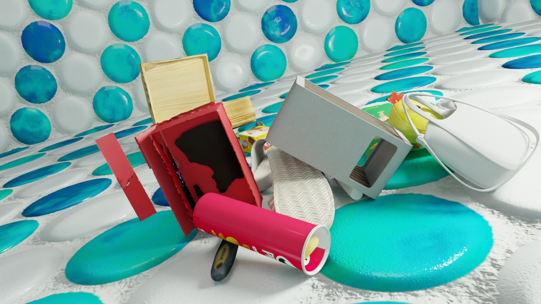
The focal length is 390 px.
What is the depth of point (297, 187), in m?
0.696
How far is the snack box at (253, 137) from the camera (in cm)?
117.8
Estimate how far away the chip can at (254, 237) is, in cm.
59.5
